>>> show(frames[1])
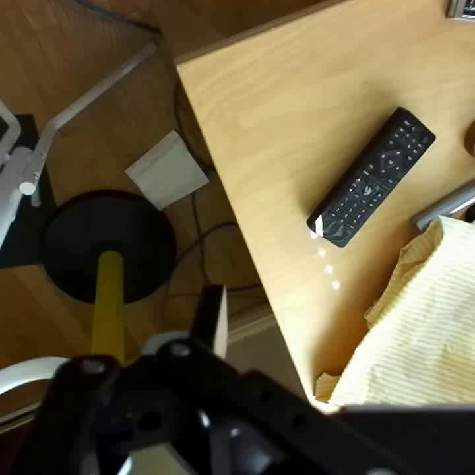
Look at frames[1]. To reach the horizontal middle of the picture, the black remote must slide left.
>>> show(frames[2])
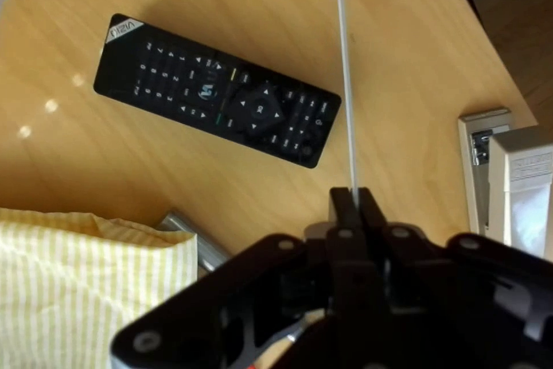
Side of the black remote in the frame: left.
